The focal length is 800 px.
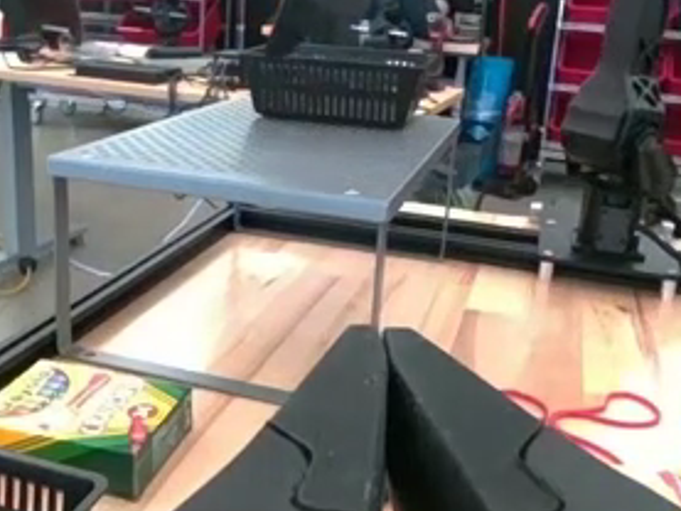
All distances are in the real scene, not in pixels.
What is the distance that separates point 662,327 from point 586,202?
14.9cm

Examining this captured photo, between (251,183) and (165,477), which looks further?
(251,183)

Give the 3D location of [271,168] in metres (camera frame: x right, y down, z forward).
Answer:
(-0.044, -0.055, 0.498)

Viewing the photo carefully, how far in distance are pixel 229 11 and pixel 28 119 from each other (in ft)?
6.608

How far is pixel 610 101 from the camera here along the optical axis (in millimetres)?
694

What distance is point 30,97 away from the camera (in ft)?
8.557

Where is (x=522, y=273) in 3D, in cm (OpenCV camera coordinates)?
(16.8, 1.7, 74.6)

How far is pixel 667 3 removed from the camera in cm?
67.7

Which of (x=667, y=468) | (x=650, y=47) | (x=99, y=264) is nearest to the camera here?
(x=667, y=468)

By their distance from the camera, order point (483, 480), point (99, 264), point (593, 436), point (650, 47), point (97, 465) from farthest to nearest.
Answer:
point (99, 264)
point (650, 47)
point (593, 436)
point (97, 465)
point (483, 480)

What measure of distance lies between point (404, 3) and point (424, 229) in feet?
6.250

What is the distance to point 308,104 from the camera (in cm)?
65.0

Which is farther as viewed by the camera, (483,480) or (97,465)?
(97,465)

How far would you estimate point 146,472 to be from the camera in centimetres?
40.2

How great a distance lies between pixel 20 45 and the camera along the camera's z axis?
8.104 ft

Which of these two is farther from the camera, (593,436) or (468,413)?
(593,436)

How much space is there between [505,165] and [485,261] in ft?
8.919

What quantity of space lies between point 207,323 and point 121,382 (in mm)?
155

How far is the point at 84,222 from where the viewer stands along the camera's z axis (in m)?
3.236

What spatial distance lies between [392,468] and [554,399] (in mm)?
458

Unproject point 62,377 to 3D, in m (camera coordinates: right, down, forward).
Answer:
(-0.158, 0.069, 0.448)

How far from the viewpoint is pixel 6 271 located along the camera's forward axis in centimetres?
272.3

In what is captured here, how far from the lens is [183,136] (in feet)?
1.879
